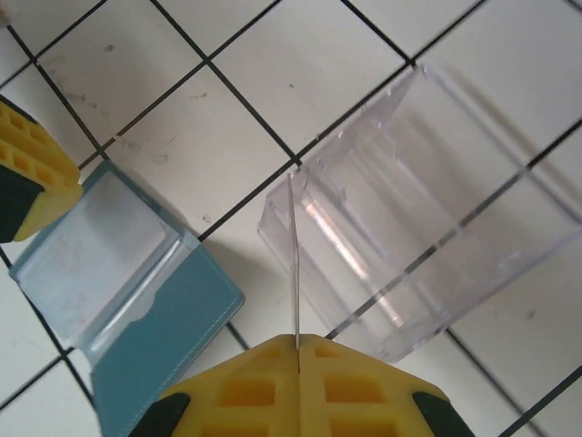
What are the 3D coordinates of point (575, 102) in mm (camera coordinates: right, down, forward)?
(175, -74, 219)

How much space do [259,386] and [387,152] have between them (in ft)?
0.619

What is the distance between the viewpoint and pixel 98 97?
26.4cm

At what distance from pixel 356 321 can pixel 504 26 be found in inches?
8.37

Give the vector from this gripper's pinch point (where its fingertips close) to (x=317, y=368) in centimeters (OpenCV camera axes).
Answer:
(0.3, -0.5, -2.1)

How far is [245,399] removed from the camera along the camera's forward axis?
0.233ft

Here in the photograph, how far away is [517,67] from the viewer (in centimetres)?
22.7

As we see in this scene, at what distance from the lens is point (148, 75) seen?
0.858 ft

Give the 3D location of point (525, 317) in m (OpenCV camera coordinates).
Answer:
(0.134, 0.054, 0.203)

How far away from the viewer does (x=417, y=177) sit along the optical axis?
223 mm

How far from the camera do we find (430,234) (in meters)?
0.216

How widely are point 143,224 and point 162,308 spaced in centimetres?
5.6

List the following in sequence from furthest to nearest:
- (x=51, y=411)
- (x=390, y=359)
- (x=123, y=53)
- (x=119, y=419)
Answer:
(x=123, y=53) > (x=51, y=411) > (x=390, y=359) > (x=119, y=419)

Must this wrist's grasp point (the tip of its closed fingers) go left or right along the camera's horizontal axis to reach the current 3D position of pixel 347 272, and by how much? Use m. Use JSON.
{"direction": "right", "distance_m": 0.033}

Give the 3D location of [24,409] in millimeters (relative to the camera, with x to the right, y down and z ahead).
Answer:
(-174, 122, 233)

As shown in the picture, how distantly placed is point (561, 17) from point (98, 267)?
33.8cm

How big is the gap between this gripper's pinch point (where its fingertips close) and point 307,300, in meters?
0.129

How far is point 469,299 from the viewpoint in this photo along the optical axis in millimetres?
208

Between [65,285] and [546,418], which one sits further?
[65,285]

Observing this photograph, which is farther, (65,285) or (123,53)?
(123,53)

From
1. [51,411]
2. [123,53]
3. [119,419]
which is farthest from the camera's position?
[123,53]

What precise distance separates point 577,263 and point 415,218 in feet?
0.308

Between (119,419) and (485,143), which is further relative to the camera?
(485,143)

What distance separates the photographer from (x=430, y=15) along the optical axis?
240 millimetres

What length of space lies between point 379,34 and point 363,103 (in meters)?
0.051

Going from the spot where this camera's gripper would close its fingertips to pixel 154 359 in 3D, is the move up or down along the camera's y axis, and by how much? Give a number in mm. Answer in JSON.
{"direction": "down", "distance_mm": 42}

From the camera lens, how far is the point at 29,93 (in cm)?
27.2
